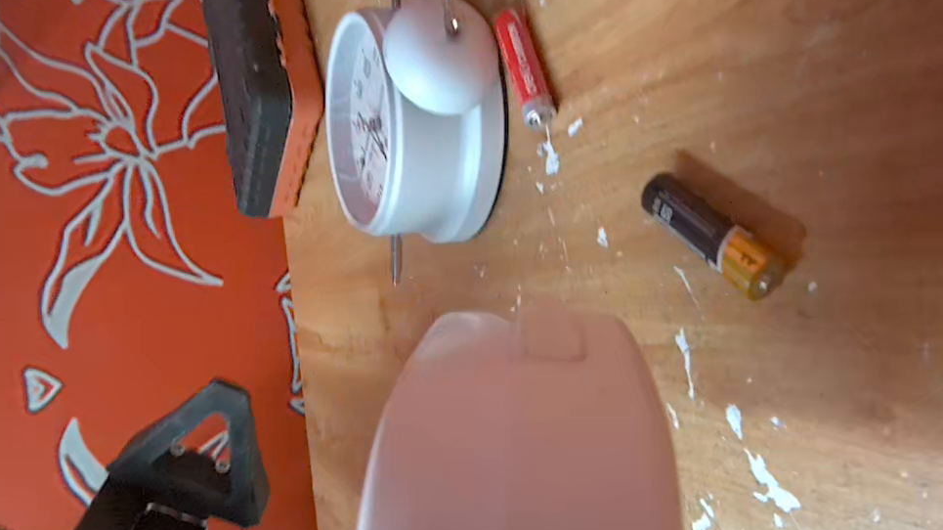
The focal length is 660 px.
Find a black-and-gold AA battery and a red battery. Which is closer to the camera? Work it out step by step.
Black-and-gold AA battery: at (715, 237), depth ~ 18.6 cm
Red battery: at (527, 77), depth ~ 26.6 cm
Compare the depths: 18.6 < 26.6
Closer: black-and-gold AA battery
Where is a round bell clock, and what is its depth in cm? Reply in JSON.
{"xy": [415, 85], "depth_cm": 27.0}
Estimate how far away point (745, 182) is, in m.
0.191
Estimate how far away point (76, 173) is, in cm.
71.7
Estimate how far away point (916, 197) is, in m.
0.150
